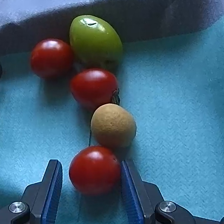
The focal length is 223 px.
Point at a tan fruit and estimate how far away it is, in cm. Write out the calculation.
Pixel: (113, 125)
Opposite edges: (91, 117), (134, 136)
Size in pixels = √((134 - 91)² + (136 - 117)²) = 47 px
Physical size ≈ 2.6 cm
Distance from the camera = focal length · physical size / size in pixels = 223 · 2.6 / 47 = 12.3 cm
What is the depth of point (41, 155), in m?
0.144
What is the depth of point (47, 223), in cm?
7.6
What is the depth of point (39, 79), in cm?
17.3
